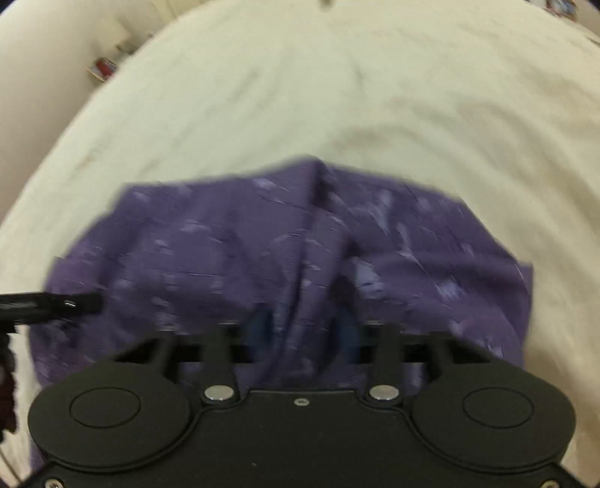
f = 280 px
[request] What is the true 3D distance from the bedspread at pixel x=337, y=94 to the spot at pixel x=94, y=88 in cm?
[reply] 168.7 cm
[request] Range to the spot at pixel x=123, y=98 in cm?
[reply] 49.3 cm
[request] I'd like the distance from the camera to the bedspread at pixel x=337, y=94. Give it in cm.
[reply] 27.0 cm
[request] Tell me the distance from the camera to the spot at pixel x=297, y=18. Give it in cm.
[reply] 48.3 cm
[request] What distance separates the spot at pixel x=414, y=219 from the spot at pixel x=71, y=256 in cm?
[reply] 31.0 cm
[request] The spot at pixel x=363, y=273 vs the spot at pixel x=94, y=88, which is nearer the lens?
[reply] The spot at pixel x=363, y=273
